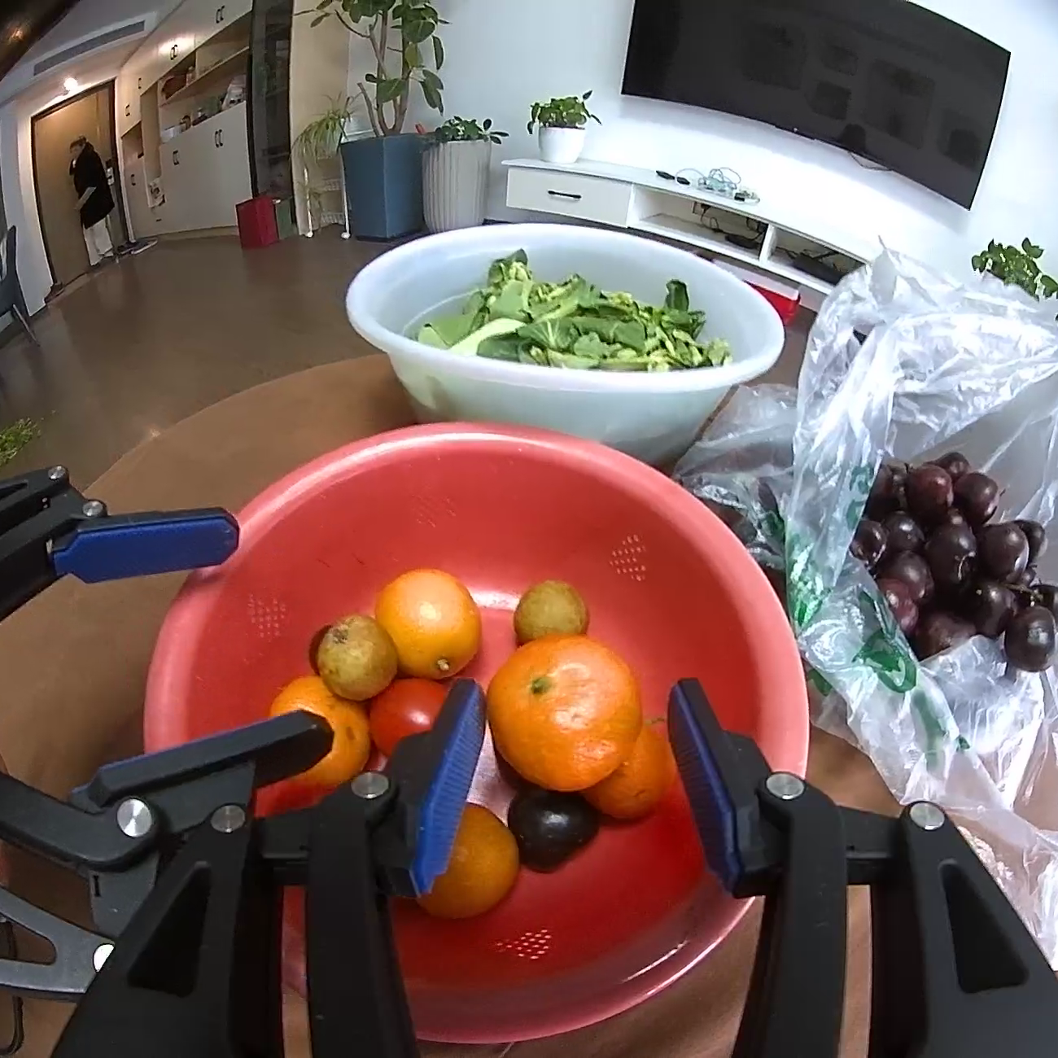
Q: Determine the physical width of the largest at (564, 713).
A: 3.6 centimetres
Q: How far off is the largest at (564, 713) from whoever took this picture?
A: 10.2 centimetres
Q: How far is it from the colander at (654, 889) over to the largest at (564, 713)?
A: 5.8 centimetres
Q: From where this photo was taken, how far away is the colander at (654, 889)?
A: 10.9 centimetres
